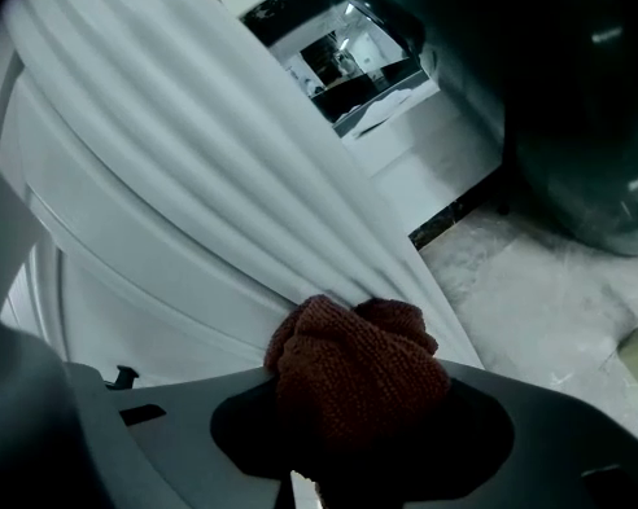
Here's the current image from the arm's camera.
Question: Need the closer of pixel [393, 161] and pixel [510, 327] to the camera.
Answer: pixel [510, 327]

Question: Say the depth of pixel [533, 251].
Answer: approximately 35 cm

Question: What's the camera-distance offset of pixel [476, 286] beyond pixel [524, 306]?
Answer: approximately 12 cm

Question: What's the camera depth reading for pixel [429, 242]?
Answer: approximately 62 cm

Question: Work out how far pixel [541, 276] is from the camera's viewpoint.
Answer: approximately 31 cm

